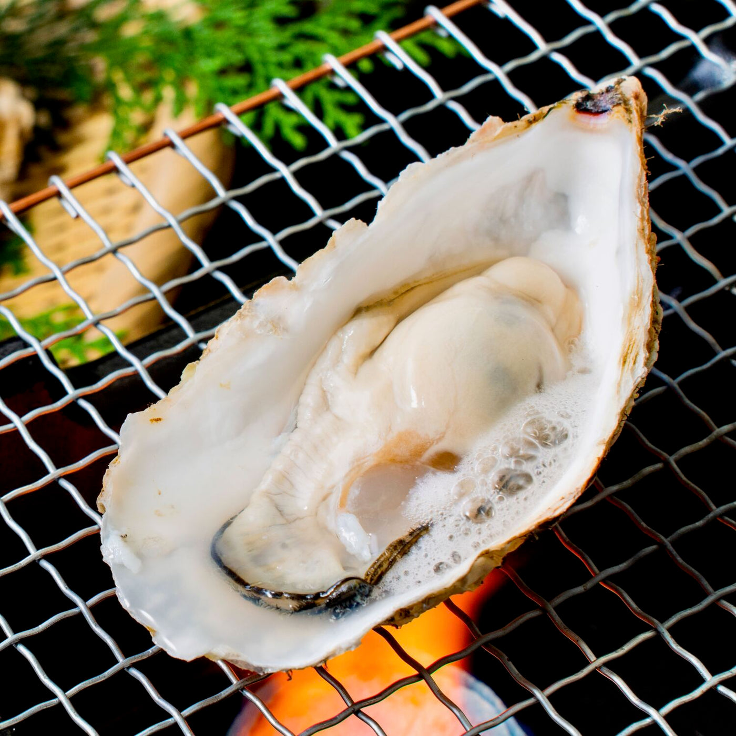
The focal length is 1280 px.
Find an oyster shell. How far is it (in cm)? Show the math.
Location: (399, 400)
Edges: (152, 630), (642, 162)
Span in pixels = sqrt((642 - 152)**2 + (630 - 162)**2) = 678 px
True span ~ 11.3 cm
Distance = focal length * true span / span in pixels = 1280 * 11.3 / 678 = 21.3 cm
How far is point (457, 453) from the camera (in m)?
0.21
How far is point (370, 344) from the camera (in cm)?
22.0
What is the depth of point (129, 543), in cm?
19.9
